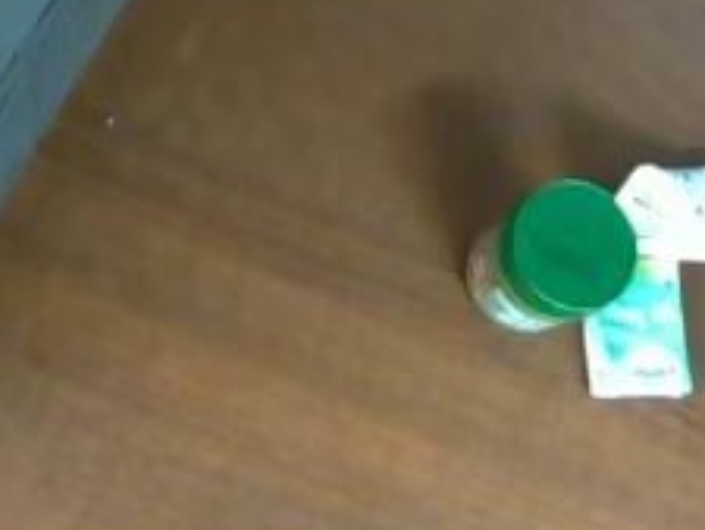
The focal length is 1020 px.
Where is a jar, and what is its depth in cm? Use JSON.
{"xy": [553, 258], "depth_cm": 50.0}
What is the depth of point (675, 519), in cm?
55.8
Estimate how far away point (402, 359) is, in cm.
54.8
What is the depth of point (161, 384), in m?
0.512
